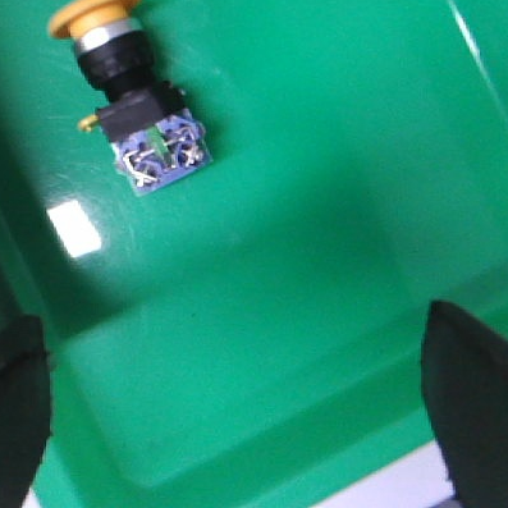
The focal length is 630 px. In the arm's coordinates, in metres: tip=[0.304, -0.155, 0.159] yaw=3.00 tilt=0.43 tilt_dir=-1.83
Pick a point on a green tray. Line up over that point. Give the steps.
Green tray: at (369, 50)
Going straight down, the gripper lands at: (224, 285)
Error right in the image: about 0.066 m
Error up in the image: about 0.101 m
Image right, in the arm's axes = (cos(yaw), sin(yaw)) = (cos(3.00), sin(3.00)) = (-0.990, 0.141)
Image up, in the arm's axes = (-sin(yaw), cos(yaw)) = (-0.141, -0.990)
Move = error right * image right + error up * image up = 0.066 * (-0.990, 0.141) + 0.101 * (-0.141, -0.990) = (-0.080, -0.091) m
Target = tip + move = (0.304, -0.155) + (-0.080, -0.091) = (0.224, -0.246) m
Length of the move = sqrt((-0.080)^2 + (-0.091)^2) = 0.121 m
Already lined up (within 0.02 m)? 0.121 >= 0.02, so no
